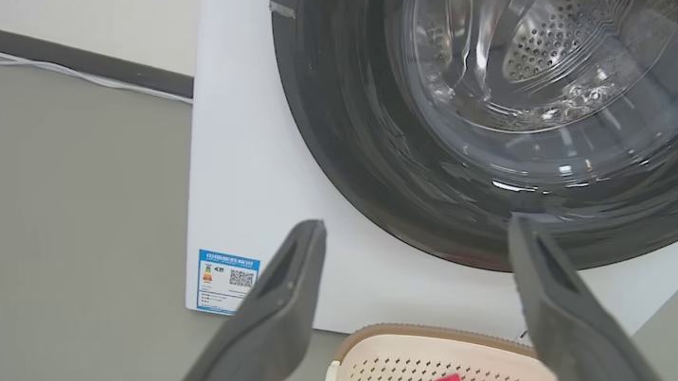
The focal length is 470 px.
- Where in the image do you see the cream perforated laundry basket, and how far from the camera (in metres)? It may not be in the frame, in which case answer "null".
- (x=397, y=367), 0.531 meters
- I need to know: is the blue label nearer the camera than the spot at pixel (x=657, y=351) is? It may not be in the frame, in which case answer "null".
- Yep
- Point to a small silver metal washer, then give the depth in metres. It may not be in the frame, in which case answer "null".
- null
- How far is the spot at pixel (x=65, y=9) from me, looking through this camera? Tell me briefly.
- I'd estimate 0.903 meters.
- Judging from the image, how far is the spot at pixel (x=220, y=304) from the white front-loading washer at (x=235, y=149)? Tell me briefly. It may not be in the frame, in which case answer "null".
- approx 0.223 meters
